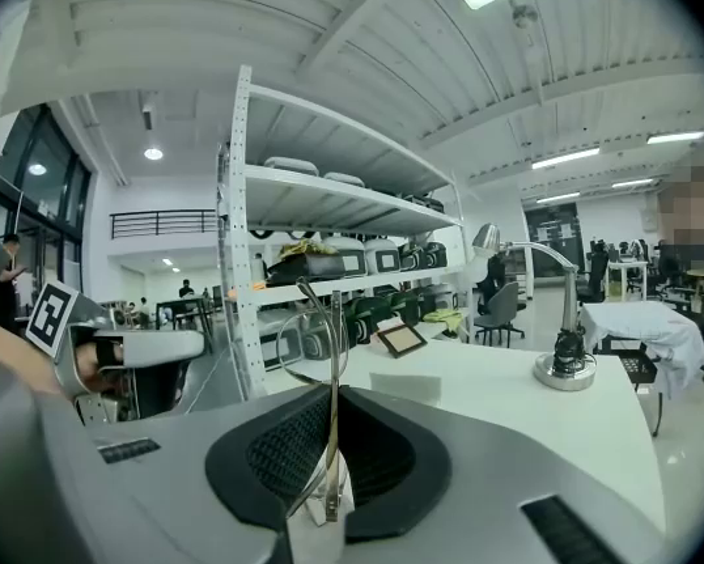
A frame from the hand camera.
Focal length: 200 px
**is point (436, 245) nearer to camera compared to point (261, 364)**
no

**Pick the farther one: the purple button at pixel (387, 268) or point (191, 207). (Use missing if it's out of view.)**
missing

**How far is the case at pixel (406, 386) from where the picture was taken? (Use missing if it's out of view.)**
0.38 meters

